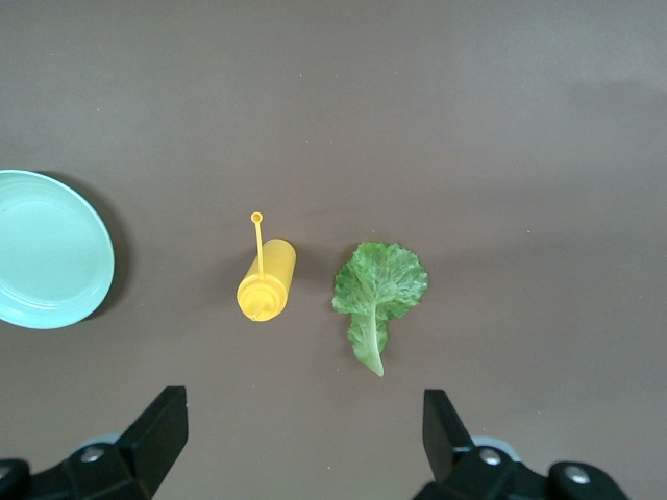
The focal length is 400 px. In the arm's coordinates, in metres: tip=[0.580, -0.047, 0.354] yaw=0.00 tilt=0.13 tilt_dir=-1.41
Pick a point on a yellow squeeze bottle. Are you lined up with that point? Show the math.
Yellow squeeze bottle: at (263, 292)
Spot straight below the gripper: (318, 231)
Error right in the picture ≈ -0.050 m
Error up in the picture ≈ -0.026 m
Picture right, in the arm's axes = (cos(yaw), sin(yaw)) = (cos(0.00), sin(0.00)) = (1.000, 0.000)
Picture up, in the arm's axes = (-sin(yaw), cos(yaw)) = (0.000, 1.000)
Move = error right × picture right + error up × picture up = -0.050 × (1.000, 0.000) + (-0.026) × (0.000, 1.000) = (-0.050, -0.026) m
New position = tip + move = (0.580, -0.047) + (-0.050, -0.026) = (0.530, -0.073) m
Distance to move = √((-0.050)² + (-0.026)²) = 0.056 m
Lined up (within 0.02 m)? 0.056 ≥ 0.02, so no
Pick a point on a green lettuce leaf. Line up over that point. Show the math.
Green lettuce leaf: at (383, 281)
Spot straight below the gripper: (318, 231)
Error right in the picture ≈ 0.080 m
Error up in the picture ≈ -0.063 m
Picture right, in the arm's axes = (cos(yaw), sin(yaw)) = (cos(0.00), sin(0.00)) = (1.000, 0.000)
Picture up, in the arm's axes = (-sin(yaw), cos(yaw)) = (0.000, 1.000)
Move = error right × picture right + error up × picture up = 0.080 × (1.000, 0.000) + (-0.063) × (0.000, 1.000) = (0.080, -0.063) m
New position = tip + move = (0.580, -0.047) + (0.080, -0.063) = (0.660, -0.110) m
Distance to move = √(0.080² + (-0.063)²) = 0.102 m
Lined up before the move (within 0.02 m)? 0.102 ≥ 0.02, so no
